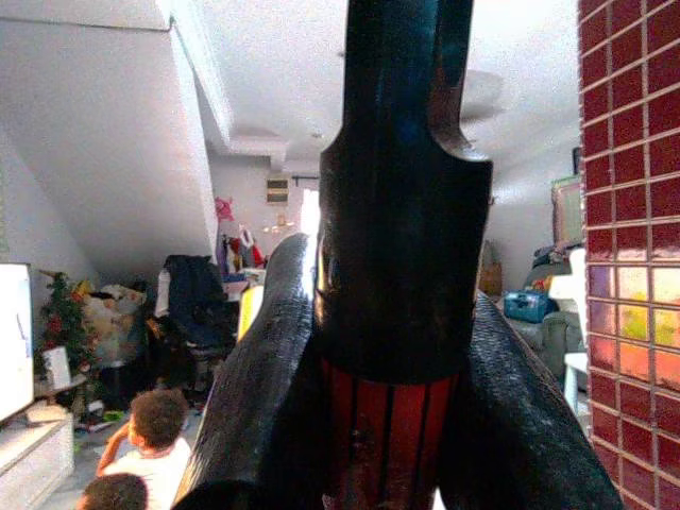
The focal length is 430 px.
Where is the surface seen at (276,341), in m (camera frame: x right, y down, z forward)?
(-0.009, 0.012, 0.060)

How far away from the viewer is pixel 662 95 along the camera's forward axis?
0.459m

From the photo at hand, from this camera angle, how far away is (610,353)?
0.553 meters

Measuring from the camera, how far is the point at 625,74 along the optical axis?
506 mm

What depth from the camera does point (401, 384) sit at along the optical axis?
5.8cm

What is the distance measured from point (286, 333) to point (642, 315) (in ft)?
1.872

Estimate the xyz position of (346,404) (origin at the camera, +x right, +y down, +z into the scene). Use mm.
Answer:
(0, 21, 60)

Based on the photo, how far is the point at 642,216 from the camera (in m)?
0.497

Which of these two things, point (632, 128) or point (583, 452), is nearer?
point (583, 452)

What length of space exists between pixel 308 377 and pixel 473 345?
2.4 centimetres

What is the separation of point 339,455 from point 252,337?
21 mm

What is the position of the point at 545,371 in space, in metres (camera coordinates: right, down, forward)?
(0.029, 0.016, 0.061)

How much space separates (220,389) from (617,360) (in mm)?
613

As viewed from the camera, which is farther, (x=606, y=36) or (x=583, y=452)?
(x=606, y=36)

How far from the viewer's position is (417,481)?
0.064 m

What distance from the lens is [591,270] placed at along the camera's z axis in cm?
58.2

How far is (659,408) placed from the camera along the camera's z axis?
0.481m

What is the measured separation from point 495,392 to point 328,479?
27 millimetres

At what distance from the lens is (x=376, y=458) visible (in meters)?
0.062

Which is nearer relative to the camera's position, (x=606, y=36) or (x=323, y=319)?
(x=323, y=319)
